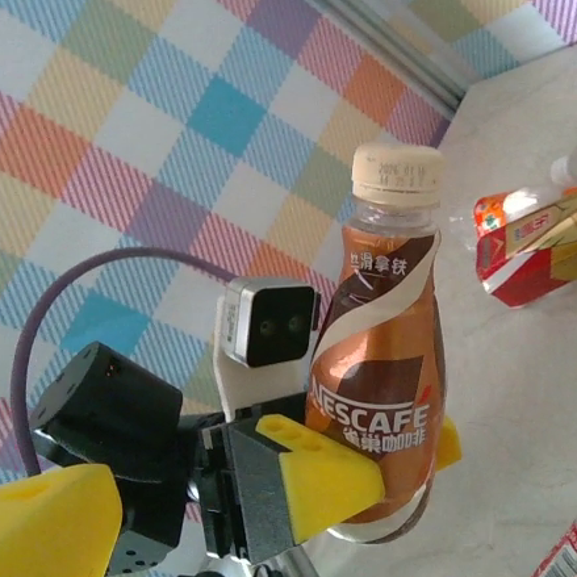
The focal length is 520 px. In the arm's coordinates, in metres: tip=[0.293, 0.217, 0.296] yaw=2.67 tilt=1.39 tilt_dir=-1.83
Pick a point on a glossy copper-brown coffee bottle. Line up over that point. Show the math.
Glossy copper-brown coffee bottle: at (379, 371)
Spot straight below the gripper: right of the image
Error right in the image ≈ -0.045 m
Error up in the image ≈ 0.077 m
Image right, in the arm's axes = (cos(yaw), sin(yaw)) = (cos(2.67), sin(2.67)) = (-0.891, 0.454)
Image up, in the arm's axes = (-sin(yaw), cos(yaw)) = (-0.454, -0.891)
Move = error right * image right + error up * image up = -0.045 * (-0.891, 0.454) + 0.077 * (-0.454, -0.891) = (0.005, -0.089) m
Goal = tip + move = (0.293, 0.217) + (0.005, -0.089) = (0.298, 0.128) m
Length of the move = sqrt(0.005^2 + (-0.089)^2) = 0.089 m
Already lined up (within 0.02 m)? 0.089 >= 0.02, so no
